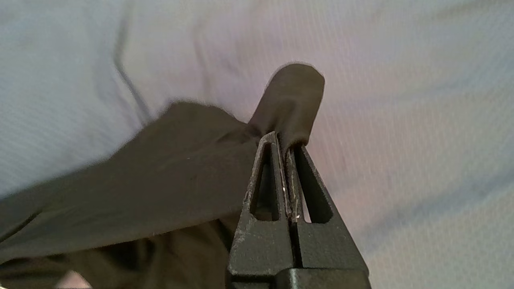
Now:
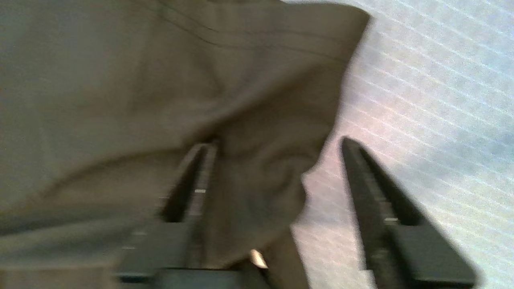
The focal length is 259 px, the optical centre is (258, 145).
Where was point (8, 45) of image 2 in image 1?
[172, 174]
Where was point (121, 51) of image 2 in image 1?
[225, 174]
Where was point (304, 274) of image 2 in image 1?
out of view
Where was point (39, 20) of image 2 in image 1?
[189, 162]
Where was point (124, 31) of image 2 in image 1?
[226, 166]
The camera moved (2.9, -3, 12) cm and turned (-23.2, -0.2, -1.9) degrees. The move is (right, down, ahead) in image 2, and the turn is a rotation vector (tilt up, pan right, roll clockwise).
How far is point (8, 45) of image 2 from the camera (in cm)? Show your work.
In image 1: (172, 174)
Lens distortion: small
Corrected for the turn = (172, 174) rotated by (23.2, 0.2, 1.9) degrees = (170, 64)
Shift in x = 170 - 8 = 162 px
Pixels from centre = 170 - 258 = -88 px
Depth = (focal length · move right - pixels from centre · move ahead) / shift = (259 · 2.9 - (-88) · 12) / 162 = (751.1 - (-1056)) / 162 = 1807.1 / 162 = 11.2 cm
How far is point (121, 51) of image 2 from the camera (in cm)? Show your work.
In image 1: (225, 174)
Lens distortion: small
Corrected for the turn = (225, 174) rotated by (23.2, 0.2, 1.9) degrees = (225, 66)
Shift in x = 225 - 121 = 104 px
Pixels from centre = 225 - 258 = -33 px
Depth = (focal length · move right - pixels from centre · move ahead) / shift = (259 · 2.9 - (-33) · 12) / 104 = (751.1 - (-396)) / 104 = 1147.1 / 104 = 11.0 cm
